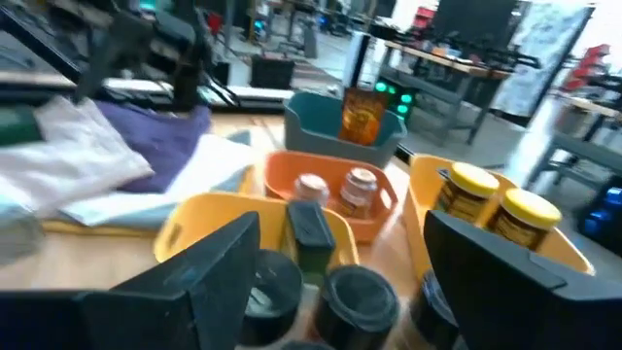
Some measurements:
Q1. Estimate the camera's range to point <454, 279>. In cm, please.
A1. 8.9

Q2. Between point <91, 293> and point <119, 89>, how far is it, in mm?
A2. 658

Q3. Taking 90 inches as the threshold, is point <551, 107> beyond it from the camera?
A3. yes

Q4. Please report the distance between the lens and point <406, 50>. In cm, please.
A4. 371.9

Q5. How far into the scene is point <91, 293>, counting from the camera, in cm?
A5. 3.7

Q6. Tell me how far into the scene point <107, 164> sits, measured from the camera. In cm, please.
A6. 36.5

